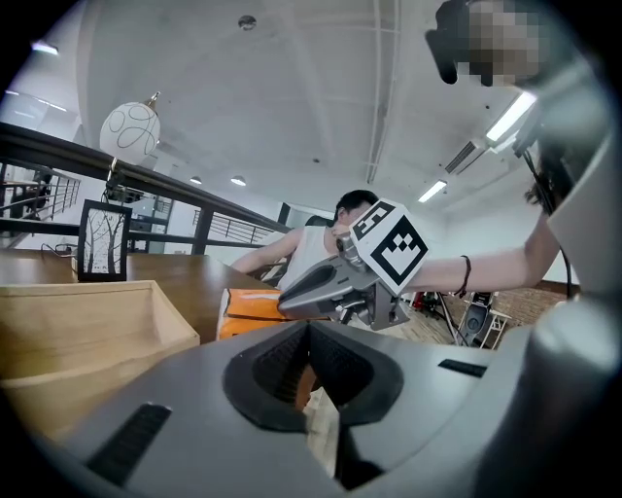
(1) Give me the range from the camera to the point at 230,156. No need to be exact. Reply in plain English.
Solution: 4.3 meters, roughly.
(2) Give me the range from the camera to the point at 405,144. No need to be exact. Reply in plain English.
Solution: 2.4 meters, roughly.
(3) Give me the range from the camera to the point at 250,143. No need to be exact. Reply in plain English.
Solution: 3.5 meters, roughly.
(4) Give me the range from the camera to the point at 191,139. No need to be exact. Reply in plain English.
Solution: 3.3 meters, roughly.
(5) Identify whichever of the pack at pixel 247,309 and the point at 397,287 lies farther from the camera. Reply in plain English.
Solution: The farther one is the pack at pixel 247,309.
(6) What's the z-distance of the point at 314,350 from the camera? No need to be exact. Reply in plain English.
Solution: It's 0.1 meters away.
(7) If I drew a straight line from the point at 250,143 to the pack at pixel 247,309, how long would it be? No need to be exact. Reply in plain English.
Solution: It's about 4.9 meters.
